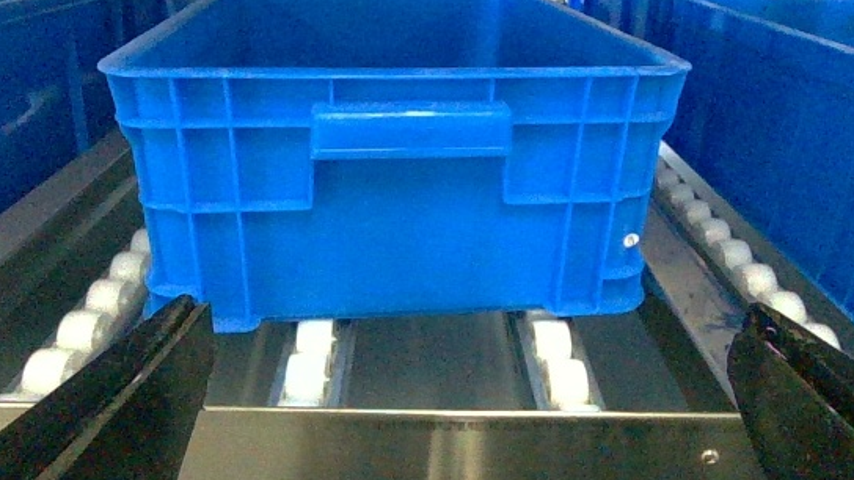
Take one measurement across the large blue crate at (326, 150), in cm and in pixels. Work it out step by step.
Physical size: about 28.9 cm
Edges: (135, 160), (660, 135)
Size in the image = sqrt((660 - 135)^2 + (160 - 135)^2) = 526 px
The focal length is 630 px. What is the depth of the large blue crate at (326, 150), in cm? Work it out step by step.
Depth = focal length * physical size / size in the image = 630 * 28.9 / 526 = 34.6 cm
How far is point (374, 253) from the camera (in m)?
0.371
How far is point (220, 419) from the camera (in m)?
0.296
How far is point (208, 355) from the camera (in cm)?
9.5
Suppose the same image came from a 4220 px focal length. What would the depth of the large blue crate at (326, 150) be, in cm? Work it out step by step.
Depth = focal length * physical size / size in the image = 4220 * 28.9 / 526 = 231.9 cm
